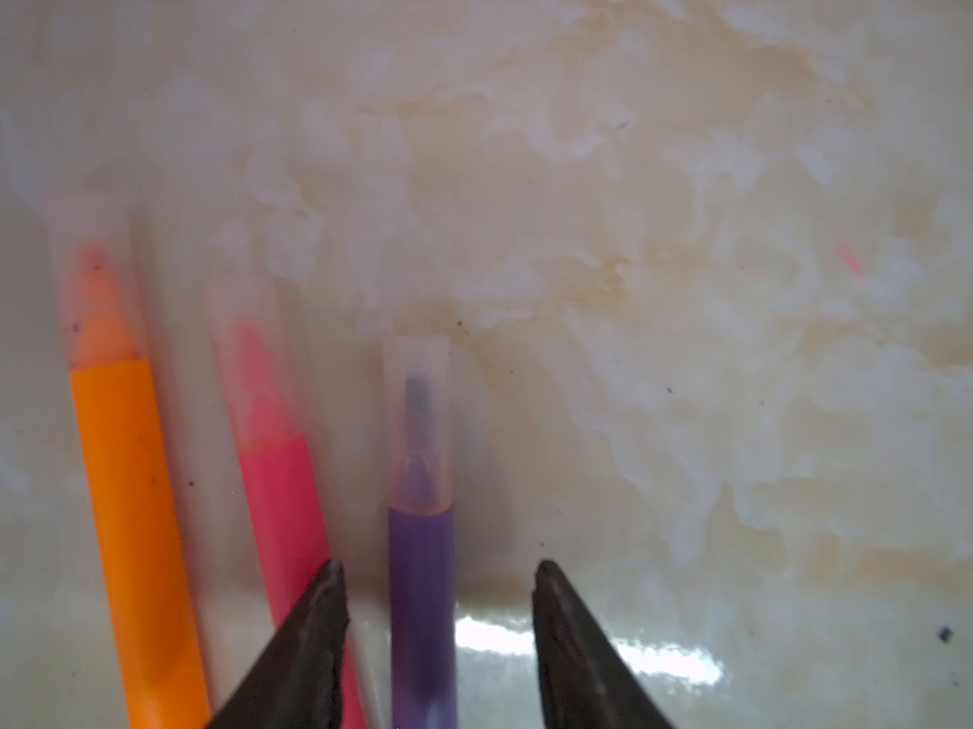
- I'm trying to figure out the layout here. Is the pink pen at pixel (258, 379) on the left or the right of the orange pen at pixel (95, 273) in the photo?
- Right
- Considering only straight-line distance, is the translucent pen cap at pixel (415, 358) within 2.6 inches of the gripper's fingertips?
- Yes
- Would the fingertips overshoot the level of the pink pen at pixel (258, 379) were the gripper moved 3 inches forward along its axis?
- Yes
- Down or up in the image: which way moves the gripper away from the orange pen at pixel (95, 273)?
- Down
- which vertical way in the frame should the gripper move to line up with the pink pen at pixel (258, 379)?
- Up
